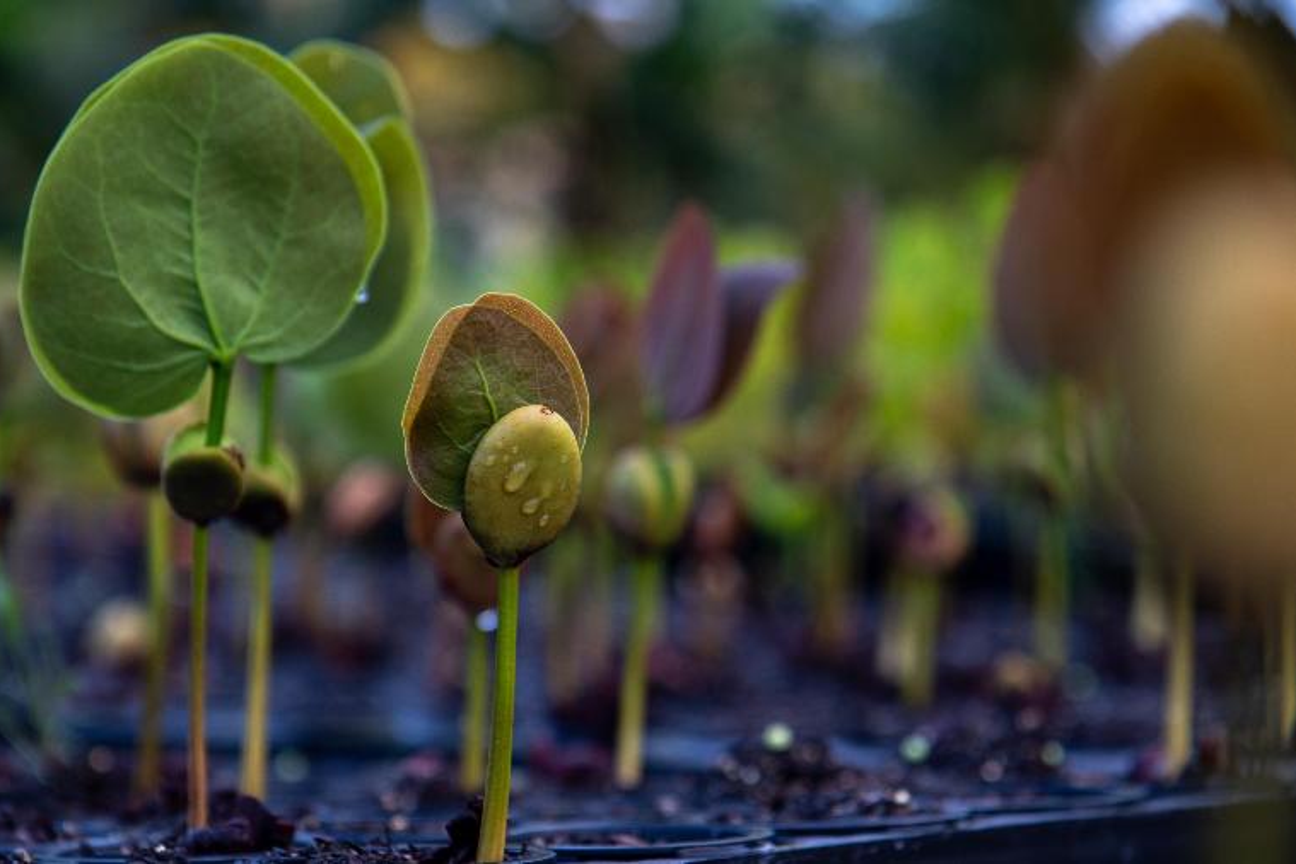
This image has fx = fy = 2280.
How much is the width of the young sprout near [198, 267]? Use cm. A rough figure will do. 5 centimetres
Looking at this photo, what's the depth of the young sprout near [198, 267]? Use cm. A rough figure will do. 36 centimetres
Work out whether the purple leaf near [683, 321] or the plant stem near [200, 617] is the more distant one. the purple leaf
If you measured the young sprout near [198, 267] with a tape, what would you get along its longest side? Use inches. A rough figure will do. 5 inches
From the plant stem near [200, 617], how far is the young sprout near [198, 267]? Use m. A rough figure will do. 0.06 metres
